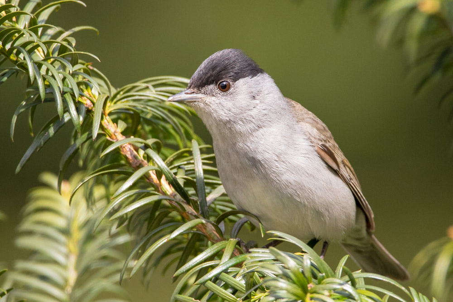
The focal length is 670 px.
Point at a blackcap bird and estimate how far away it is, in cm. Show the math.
Pixel: (282, 161)
Edges: (199, 67), (398, 279)
Span in the image = sqrt((398 - 199)^2 + (279 - 67)^2) = 291 px
Actual span ≈ 9.7 cm
Distance from the camera = focal length * actual span / span in the image = 670 * 9.7 / 291 = 22.3 cm
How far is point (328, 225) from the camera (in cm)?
22.4
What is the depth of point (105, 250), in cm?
20.3
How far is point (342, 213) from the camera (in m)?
0.23
